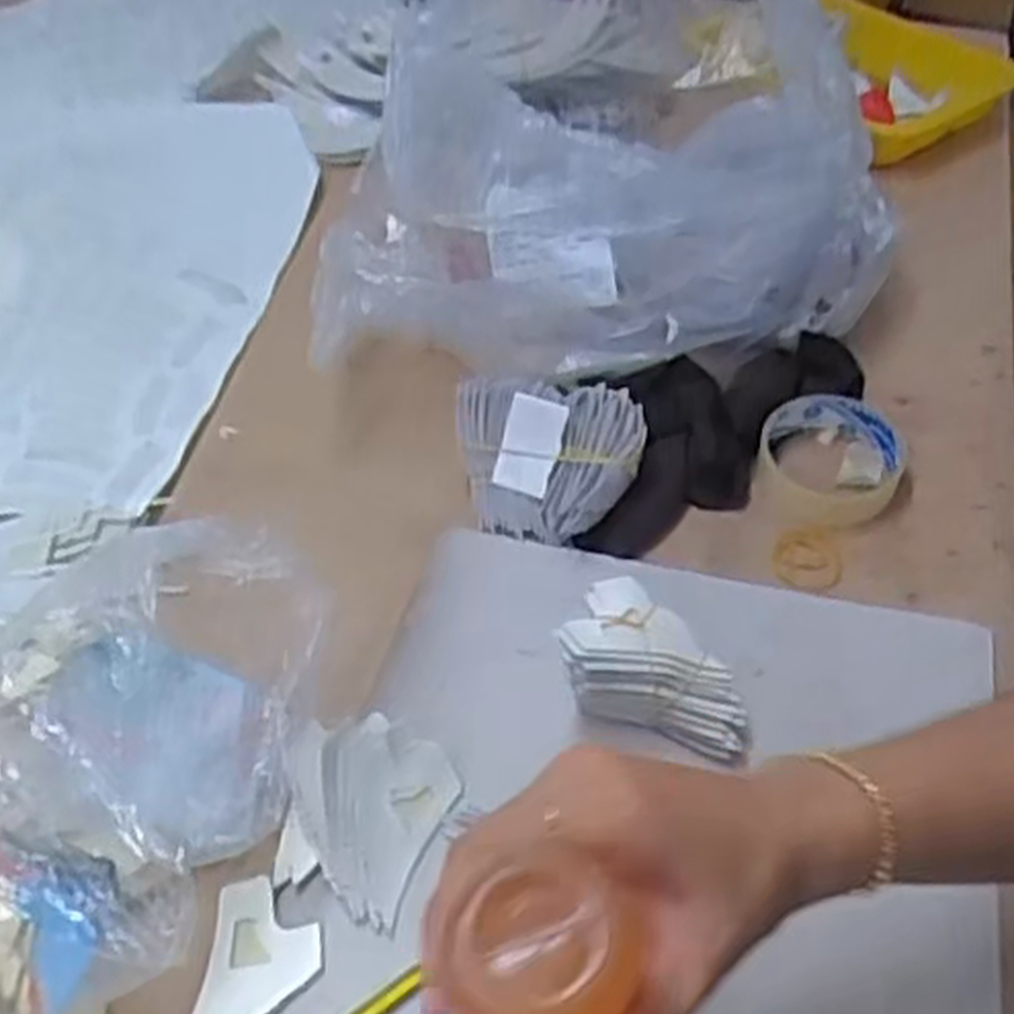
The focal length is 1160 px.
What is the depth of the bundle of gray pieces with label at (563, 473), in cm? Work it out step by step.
Endpoints: (457, 436), (647, 436)
Real size: about 10.7 cm
Size in pixels = 647 - 457 = 190 px
Depth = focal length * real size / size in pixels = 1160 * 10.7 / 190 = 65.3 cm
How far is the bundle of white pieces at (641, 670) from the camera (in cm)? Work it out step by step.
Endpoints: (573, 618), (742, 762)
Real size: about 10.7 cm
Size in pixels = sqrt((742 - 573)^2 + (762 - 618)^2) = 222 px
Depth = focal length * real size / size in pixels = 1160 * 10.7 / 222 = 55.9 cm
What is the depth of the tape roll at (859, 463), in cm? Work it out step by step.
Endpoints: (757, 461), (906, 461)
Real size: about 8.7 cm
Size in pixels = 906 - 757 = 149 px
Depth = focal length * real size / size in pixels = 1160 * 8.7 / 149 = 67.7 cm
